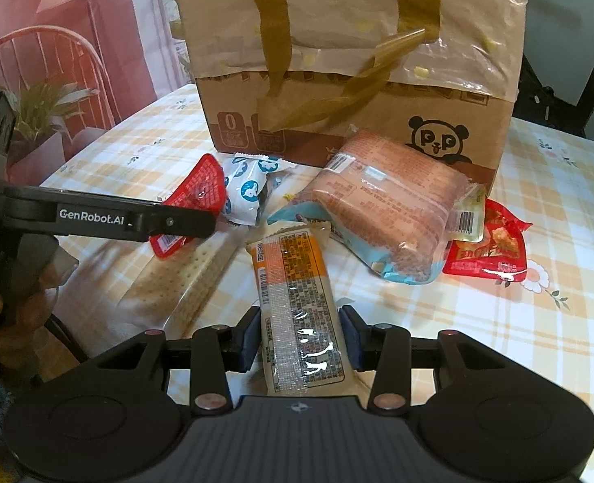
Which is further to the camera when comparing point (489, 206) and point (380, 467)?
point (489, 206)

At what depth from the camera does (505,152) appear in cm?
26.8

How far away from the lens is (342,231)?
17.5 cm

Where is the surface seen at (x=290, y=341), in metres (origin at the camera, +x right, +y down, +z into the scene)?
(-0.003, 0.040, 0.119)

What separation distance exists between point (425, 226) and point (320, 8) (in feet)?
0.537

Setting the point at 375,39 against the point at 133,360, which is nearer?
the point at 133,360

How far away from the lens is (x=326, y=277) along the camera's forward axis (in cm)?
15.0

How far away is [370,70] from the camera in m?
0.164

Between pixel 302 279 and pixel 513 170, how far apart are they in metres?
0.251

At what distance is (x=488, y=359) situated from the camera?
6.7 centimetres

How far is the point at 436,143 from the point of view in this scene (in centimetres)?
20.1

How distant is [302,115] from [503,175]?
199 millimetres

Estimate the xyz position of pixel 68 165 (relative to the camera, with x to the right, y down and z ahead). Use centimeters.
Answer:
(-40.1, -13.3, 41.0)

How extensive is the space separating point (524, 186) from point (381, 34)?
19.1 centimetres

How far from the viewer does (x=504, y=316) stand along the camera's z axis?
0.474 feet

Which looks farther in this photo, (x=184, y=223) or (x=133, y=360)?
(x=184, y=223)

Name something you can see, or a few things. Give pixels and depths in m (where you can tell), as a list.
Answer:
- clear-wrapped brown cake pack (388, 199)
- checked tablecloth (547, 296): 0.145 m
- taped brown cardboard box (356, 105): 0.212 m
- long orange-and-white wrapped bar (299, 292): 0.138 m

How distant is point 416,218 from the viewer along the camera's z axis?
154 mm
